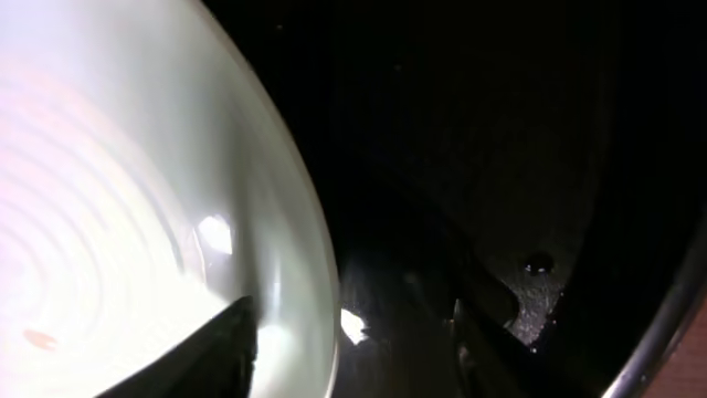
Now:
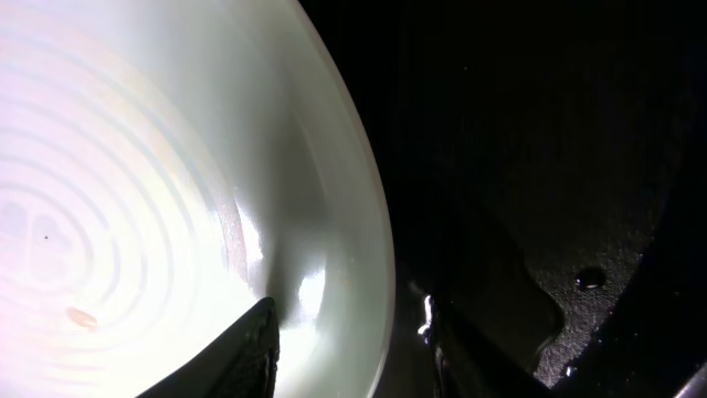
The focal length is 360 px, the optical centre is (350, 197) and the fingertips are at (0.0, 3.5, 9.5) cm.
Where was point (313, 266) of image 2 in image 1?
[275, 267]
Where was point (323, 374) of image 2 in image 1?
[288, 373]
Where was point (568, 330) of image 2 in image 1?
[524, 314]
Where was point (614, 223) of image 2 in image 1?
[554, 210]
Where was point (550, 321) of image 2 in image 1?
[508, 306]
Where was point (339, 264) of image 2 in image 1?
[294, 269]
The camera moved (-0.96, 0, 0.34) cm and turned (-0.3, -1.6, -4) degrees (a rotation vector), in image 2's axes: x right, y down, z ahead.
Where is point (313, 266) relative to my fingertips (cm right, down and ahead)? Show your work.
Match in image 1: (275, 267)
Lens distortion: small
Without the rotation = (275, 267) rotated by (0.3, 1.6, 4) degrees = (281, 260)
Shift in x = 281 - 313 = -32 px
Pixels from centre = 281 - 350 = -69 px
Depth = (focal length · move right - pixels from centre · move ahead) / shift = (360 · (-0.96) - (-69) · 0.34) / (-32) = (-345.6 - (-23.46)) / (-32) = -322.14 / (-32) = 10.1 cm
Right of the camera = (x - centre x) · depth / focal length = (313 - 350) · 10.1 / 360 = -1.0 cm
Down from the camera = (y - centre y) · depth / focal length = (266 - 197) · 10.1 / 360 = 1.9 cm
From the fingertips = (right, down, depth) - fingertips = (-1.0, 1.9, 10.1) - (0.0, 3.5, 9.5) = (-1.0, -1.6, 0.6) cm
Is that point where the fingertips would close? maybe
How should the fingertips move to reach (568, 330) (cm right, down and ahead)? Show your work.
Match in image 1: (524, 314)
Lens distortion: small
Without the rotation = (524, 314) rotated by (0.3, 1.6, 4) degrees = (528, 326)
Shift in x = 528 - 568 = -40 px
Pixels from centre = 528 - 350 = 178 px
Depth = (focal length · move right - pixels from centre · move ahead) / shift = (360 · (-0.96) - 178 · 0.34) / (-40) = (-345.6 - 60.52) / (-40) = -406.12 / (-40) = 10.2 cm
Right of the camera = (x - centre x) · depth / focal length = (568 - 350) · 10.2 / 360 = 6.2 cm
Down from the camera = (y - centre y) · depth / focal length = (330 - 197) · 10.2 / 360 = 3.8 cm
From the fingertips = (right, down, depth) - fingertips = (6.2, 3.8, 10.2) - (0.0, 3.5, 9.5) = (6.2, 0.3, 0.7) cm
Is that point where the fingertips would close? no
